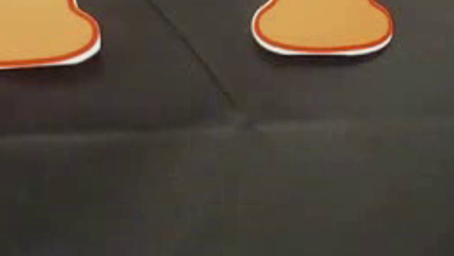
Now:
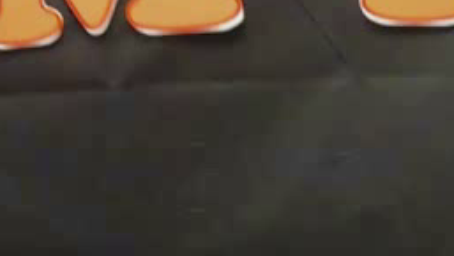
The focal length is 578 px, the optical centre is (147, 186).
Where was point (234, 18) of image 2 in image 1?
[88, 48]
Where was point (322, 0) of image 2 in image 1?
[203, 25]
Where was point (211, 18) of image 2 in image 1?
[58, 48]
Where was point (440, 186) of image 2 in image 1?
[349, 251]
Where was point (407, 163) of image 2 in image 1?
[307, 226]
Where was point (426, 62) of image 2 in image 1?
[332, 104]
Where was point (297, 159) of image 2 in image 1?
[168, 227]
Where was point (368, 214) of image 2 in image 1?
out of view
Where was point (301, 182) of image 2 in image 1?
[173, 255]
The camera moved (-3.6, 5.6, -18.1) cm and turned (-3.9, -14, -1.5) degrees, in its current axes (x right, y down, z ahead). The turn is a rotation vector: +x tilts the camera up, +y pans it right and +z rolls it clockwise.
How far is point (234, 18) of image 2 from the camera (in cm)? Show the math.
Match in image 1: (88, 48)
Lens distortion: too large to triangulate
Depth ≈ 77.4 cm
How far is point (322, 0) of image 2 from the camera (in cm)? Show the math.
Match in image 1: (203, 25)
Lens distortion: too large to triangulate
Depth ≈ 73.9 cm
